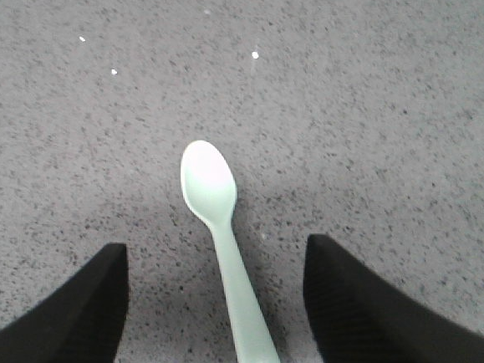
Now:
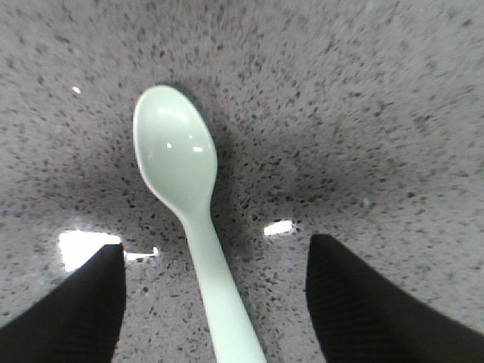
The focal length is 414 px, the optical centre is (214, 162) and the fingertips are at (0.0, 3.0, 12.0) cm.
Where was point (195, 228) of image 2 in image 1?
[220, 235]
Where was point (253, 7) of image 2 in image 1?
[261, 102]
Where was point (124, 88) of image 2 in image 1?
[176, 147]
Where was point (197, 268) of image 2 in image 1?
[221, 267]
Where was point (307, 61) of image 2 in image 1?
[297, 133]
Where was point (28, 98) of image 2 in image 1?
[114, 153]
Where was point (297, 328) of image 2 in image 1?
[300, 327]
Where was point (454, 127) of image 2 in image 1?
[406, 177]
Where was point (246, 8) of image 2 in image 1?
[256, 103]
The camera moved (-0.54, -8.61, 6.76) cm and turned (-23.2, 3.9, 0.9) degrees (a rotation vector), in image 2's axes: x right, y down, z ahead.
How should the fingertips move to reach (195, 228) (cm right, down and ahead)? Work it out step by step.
Same point in image 1: (220, 235)
Lens distortion: small
With the camera's turn undone = (220, 235) rotated by (23.2, -3.9, -0.9) degrees = (191, 65)
Shift in y = 65 - 228 = -163 px
Pixels from centre = 65 - 162 = -97 px
Depth = (focal length * move down - pixels from centre * move ahead) / shift = (414 * (-8.61) - (-97) * 6.76) / (-163) = (-3564.54 - (-655.72)) / (-163) = -2908.82 / (-163) = 17.8 cm
Right of the camera = (x - centre x) * depth / focal length = (195 - 214) * 17.8 / 414 = -0.8 cm
Down from the camera = (y - centre y) * depth / focal length = (228 - 162) * 17.8 / 414 = 2.8 cm
From the fingertips = (right, down, depth) - fingertips = (-0.8, 2.8, 17.8) - (0.0, 3.0, 12.0) = (-0.8, -0.2, 5.8) cm
Between the fingers? no
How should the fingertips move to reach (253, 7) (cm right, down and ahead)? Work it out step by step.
Same point in image 1: (261, 102)
Lens distortion: small
With the camera's turn undone = (261, 102) rotated by (23.2, -3.9, -0.9) degrees = (235, -91)
Shift in y = -91 - 7 = -98 px
Pixels from centre = -91 - 162 = -253 px
Depth = (focal length * move down - pixels from centre * move ahead) / shift = (414 * (-8.61) - (-253) * 6.76) / (-98) = (-3564.54 - (-1710.28)) / (-98) = -1854.26 / (-98) = 18.9 cm
Right of the camera = (x - centre x) * depth / focal length = (253 - 214) * 18.9 / 414 = 1.8 cm
Down from the camera = (y - centre y) * depth / focal length = (7 - 162) * 18.9 / 414 = -7.1 cm
From the fingertips = (right, down, depth) - fingertips = (1.8, -7.1, 18.9) - (0.0, 3.0, 12.0) = (1.8, -10.1, 6.9) cm
Between the fingers? no
